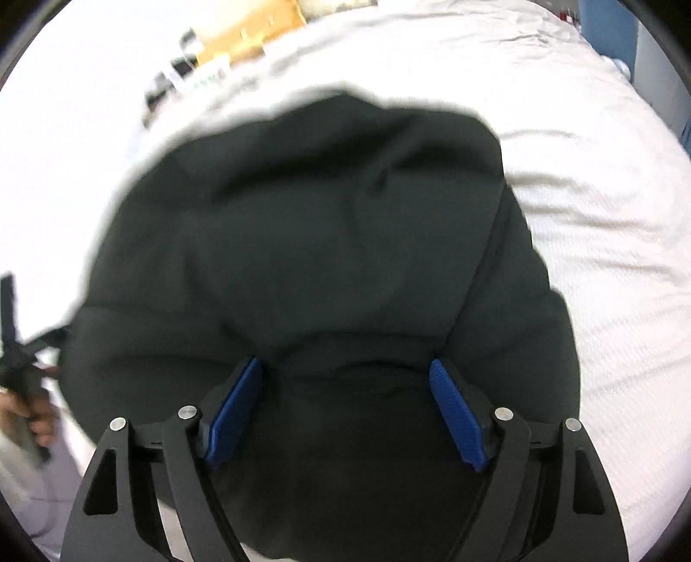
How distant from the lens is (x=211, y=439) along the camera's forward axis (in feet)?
0.211

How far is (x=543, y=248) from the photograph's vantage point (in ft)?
0.600

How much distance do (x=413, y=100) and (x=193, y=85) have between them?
95.7 centimetres

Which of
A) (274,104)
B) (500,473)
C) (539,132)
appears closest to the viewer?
(500,473)

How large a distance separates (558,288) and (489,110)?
25.8cm

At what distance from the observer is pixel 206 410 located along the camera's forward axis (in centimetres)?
7.5

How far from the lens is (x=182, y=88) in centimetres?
71.0

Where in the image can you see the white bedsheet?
(582, 215)

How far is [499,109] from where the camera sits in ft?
0.837

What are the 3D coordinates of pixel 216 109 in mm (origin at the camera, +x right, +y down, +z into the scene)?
(-327, -462, 516)

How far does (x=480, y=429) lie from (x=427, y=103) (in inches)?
15.26

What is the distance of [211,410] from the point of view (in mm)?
75

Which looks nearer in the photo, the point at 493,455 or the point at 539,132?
the point at 493,455

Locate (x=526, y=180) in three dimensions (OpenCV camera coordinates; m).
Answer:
(0.186, -0.109, 0.207)

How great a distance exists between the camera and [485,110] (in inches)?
10.27

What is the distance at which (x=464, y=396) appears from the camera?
84 millimetres

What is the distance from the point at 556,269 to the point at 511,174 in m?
0.109

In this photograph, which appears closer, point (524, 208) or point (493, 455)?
point (493, 455)
